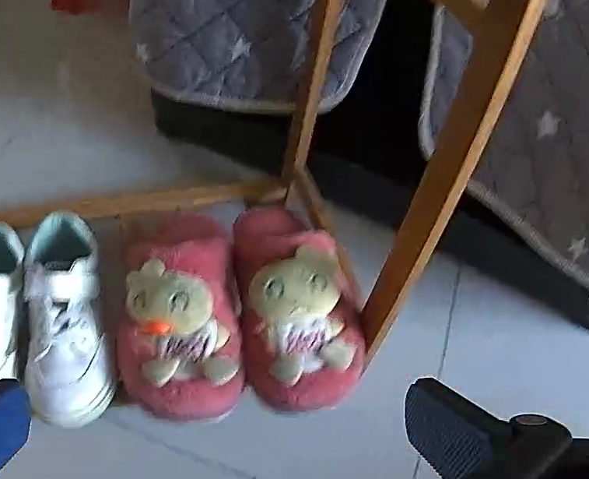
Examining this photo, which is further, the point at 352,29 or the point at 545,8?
the point at 352,29

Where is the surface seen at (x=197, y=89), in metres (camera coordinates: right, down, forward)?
(-0.096, -0.152, 0.570)

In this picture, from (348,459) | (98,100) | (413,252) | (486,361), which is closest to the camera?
(413,252)

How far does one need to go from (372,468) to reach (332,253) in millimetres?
193

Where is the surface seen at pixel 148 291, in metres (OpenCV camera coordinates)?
(-0.105, 0.038, 0.408)

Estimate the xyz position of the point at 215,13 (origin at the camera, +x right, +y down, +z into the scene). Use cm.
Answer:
(-7.0, -21.2, 51.5)

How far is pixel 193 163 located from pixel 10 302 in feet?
1.044

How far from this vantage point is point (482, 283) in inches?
25.23

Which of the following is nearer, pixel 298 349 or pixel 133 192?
pixel 298 349

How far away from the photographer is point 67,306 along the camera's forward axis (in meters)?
0.422

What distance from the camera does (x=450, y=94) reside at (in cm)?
51.3

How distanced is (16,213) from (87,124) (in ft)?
0.664

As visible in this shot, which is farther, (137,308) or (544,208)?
(544,208)

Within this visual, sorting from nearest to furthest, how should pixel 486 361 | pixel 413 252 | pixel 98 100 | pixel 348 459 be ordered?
1. pixel 413 252
2. pixel 348 459
3. pixel 486 361
4. pixel 98 100

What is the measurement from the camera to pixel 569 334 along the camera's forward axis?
2.015 ft

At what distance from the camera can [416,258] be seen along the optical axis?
39.1 cm

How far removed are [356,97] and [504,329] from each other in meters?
0.293

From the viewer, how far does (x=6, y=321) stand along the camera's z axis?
1.355 feet

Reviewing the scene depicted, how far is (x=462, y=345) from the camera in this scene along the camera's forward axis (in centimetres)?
58.2

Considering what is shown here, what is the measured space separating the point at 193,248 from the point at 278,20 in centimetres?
23.2

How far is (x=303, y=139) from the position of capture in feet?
1.858

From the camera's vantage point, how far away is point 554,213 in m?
0.510

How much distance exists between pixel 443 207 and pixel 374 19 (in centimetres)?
23.2
